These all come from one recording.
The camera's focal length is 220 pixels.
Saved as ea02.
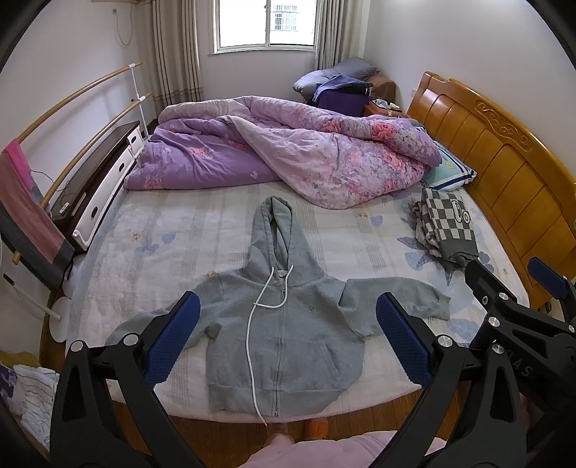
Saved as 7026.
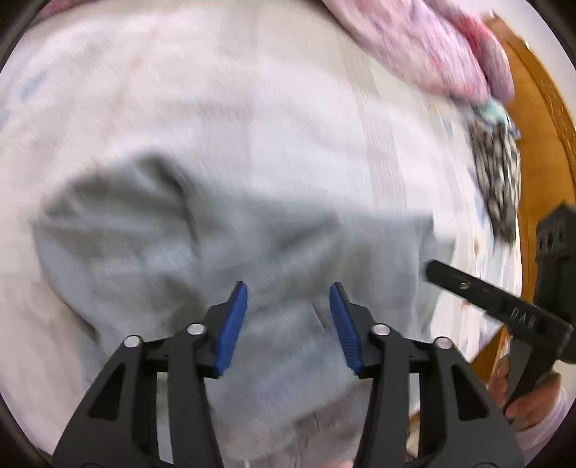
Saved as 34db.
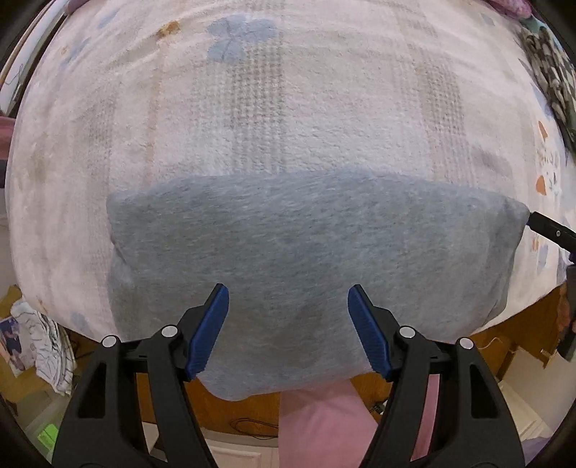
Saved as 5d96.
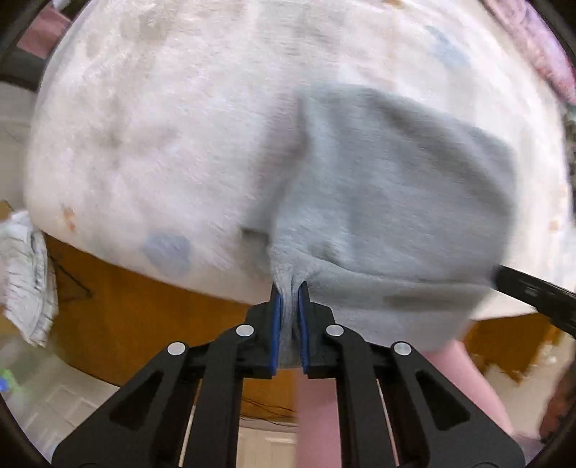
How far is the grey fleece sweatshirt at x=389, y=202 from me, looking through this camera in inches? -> 6.9
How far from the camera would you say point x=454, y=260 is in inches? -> 7.0
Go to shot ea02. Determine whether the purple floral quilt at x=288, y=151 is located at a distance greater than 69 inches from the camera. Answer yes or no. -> no
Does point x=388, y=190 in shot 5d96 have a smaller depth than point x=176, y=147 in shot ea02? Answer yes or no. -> yes
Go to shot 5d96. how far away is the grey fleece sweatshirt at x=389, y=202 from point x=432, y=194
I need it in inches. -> 2.2
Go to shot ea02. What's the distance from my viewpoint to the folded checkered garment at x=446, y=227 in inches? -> 25.1
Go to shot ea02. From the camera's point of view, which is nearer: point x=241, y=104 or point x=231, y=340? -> point x=231, y=340
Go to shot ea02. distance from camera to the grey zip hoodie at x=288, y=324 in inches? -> 20.3
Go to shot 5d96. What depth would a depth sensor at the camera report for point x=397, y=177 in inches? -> 7.0
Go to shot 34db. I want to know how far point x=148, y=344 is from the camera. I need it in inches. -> 2.5
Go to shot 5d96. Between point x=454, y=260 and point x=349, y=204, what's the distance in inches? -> 5.0
